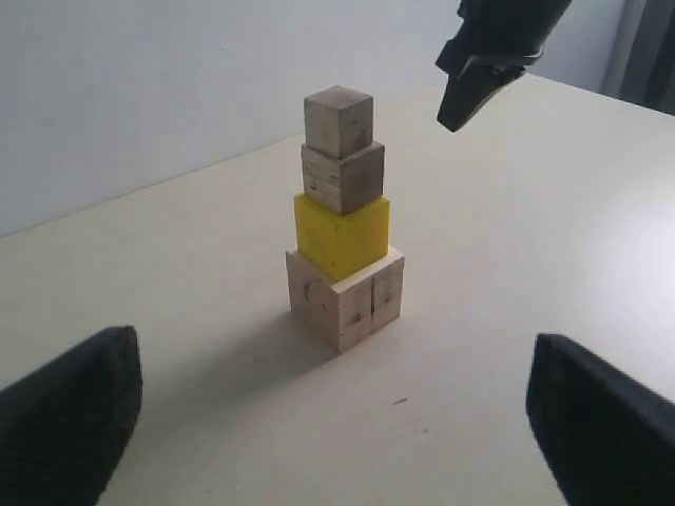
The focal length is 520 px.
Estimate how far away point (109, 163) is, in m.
0.684
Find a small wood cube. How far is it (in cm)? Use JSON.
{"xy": [339, 113], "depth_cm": 37.9}
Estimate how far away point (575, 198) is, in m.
0.678
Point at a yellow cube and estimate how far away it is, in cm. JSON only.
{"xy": [345, 242], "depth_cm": 42.7}
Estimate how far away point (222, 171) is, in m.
0.763
